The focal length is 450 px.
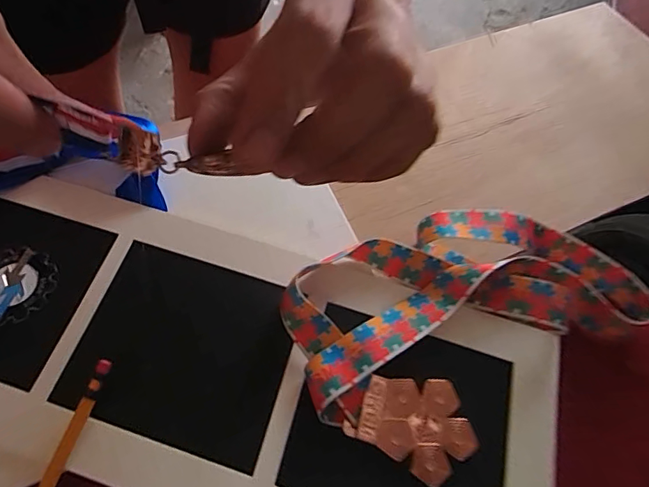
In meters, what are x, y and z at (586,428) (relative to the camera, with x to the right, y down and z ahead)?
(0.147, 0.104, 0.278)

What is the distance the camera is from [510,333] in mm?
290

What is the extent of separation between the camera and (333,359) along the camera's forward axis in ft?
0.842

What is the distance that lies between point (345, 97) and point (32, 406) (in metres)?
0.233

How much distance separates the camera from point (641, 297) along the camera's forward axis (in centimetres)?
30.1

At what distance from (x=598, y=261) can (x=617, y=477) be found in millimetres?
127

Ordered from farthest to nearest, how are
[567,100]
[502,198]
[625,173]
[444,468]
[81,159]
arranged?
[567,100] → [625,173] → [502,198] → [81,159] → [444,468]

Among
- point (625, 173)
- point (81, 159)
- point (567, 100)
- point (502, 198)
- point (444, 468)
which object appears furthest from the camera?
point (567, 100)

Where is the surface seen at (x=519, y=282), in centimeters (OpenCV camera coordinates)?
(11.6, 2.2, 28.5)

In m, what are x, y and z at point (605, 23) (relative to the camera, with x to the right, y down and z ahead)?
(0.276, -0.219, 0.458)

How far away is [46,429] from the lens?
0.231m

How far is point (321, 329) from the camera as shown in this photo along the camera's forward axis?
0.864 feet

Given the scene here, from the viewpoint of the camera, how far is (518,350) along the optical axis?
0.286 metres

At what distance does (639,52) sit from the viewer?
43.8 cm

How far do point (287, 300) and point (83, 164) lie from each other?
0.587 ft

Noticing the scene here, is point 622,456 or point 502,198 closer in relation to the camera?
point 622,456

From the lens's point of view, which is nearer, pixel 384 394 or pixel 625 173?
pixel 384 394

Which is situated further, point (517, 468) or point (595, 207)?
point (595, 207)

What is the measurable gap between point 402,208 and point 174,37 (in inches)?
15.58

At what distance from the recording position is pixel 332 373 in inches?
9.95

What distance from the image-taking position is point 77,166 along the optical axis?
30.2 centimetres

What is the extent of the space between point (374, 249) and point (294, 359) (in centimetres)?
8.5
